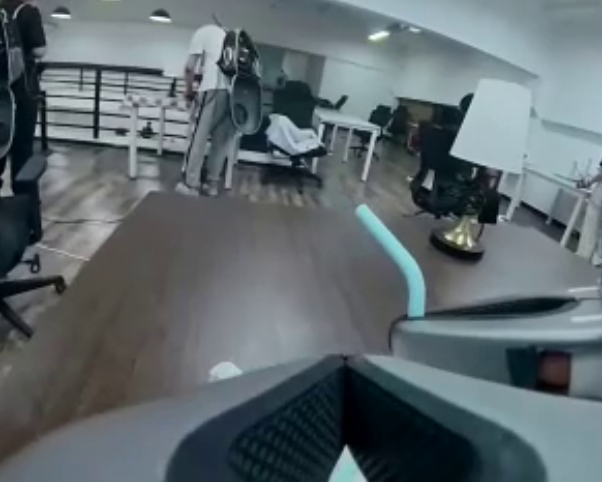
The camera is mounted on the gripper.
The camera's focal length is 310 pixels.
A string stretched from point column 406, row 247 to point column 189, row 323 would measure 45 centimeters.
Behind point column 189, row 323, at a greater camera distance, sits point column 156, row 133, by 318 centimeters.
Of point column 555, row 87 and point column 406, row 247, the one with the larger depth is point column 555, row 87.
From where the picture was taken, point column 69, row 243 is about 166 centimeters away.
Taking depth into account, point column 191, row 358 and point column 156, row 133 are 389 centimeters apart.
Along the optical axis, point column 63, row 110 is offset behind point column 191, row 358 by 288 centimeters.
